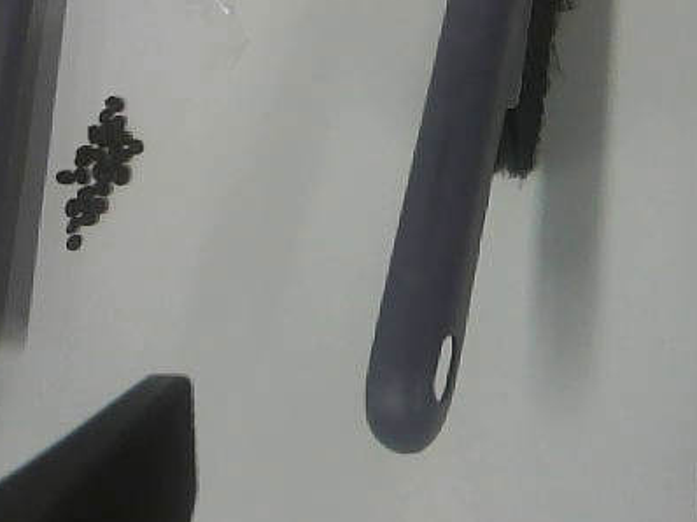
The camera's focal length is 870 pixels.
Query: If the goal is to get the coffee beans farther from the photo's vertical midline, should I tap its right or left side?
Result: Right
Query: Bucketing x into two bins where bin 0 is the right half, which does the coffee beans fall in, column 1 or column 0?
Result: Column 1
